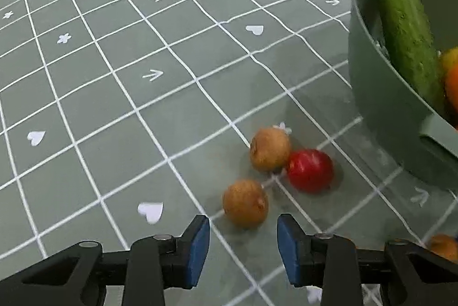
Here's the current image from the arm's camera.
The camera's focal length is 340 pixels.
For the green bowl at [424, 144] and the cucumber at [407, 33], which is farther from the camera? the cucumber
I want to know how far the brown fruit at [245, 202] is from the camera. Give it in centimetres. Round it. 18 centimeters
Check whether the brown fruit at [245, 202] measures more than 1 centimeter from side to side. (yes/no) yes
